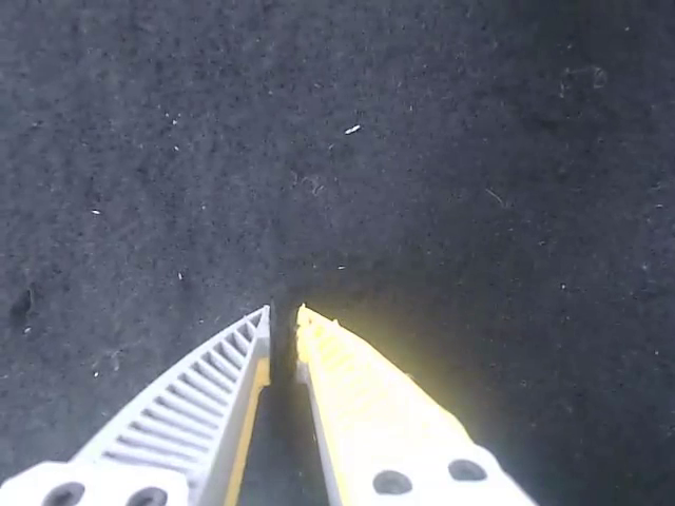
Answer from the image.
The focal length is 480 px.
From the lens, the spot at column 630, row 380 is about 0.129 metres away.
The distance between the lens and the spot at column 126, row 349 is 0.128 metres.
The estimated depth of the spot at column 16, row 374 from the camera is 0.130 metres.
Judging by eye, the spot at column 444, row 147 is 0.134 metres from the camera.
In camera coordinates, the spot at column 274, row 140 has a depth of 0.134 metres.
